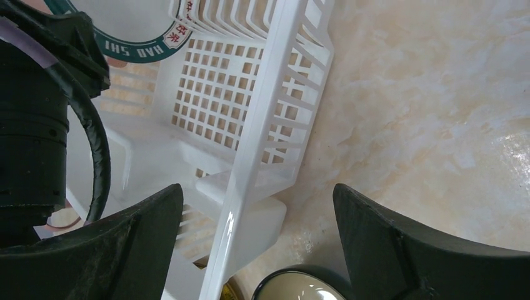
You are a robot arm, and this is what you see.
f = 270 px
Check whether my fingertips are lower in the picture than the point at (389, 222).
No
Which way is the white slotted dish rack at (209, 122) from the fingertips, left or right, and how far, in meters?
Left 0.076 meters
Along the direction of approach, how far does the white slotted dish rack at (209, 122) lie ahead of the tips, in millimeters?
About 204 millimeters
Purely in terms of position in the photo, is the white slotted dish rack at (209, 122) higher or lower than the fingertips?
Higher
